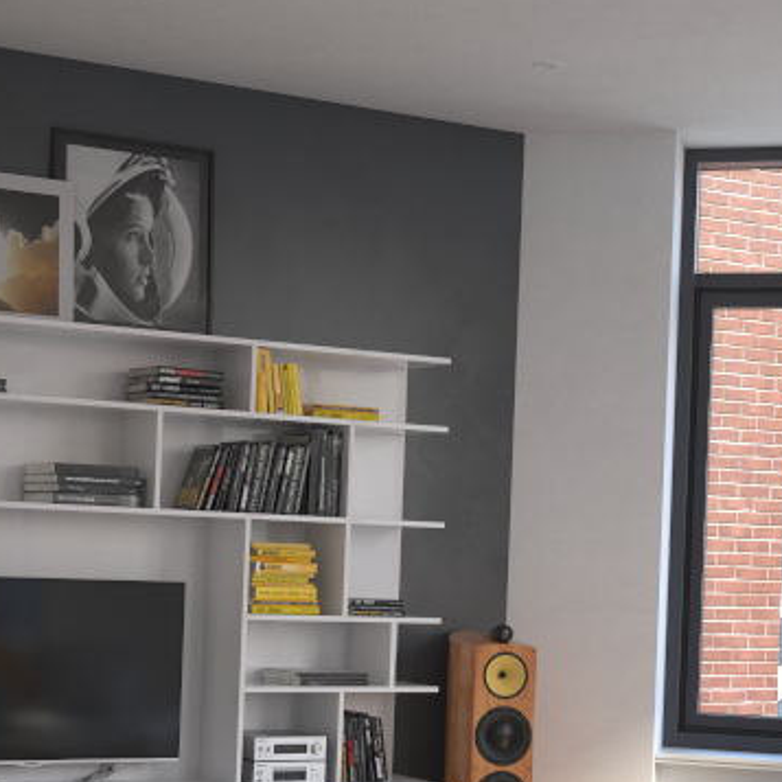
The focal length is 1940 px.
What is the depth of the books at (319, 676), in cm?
703.0
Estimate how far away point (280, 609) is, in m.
6.931
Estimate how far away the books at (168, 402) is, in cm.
674.7
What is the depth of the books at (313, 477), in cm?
701.8
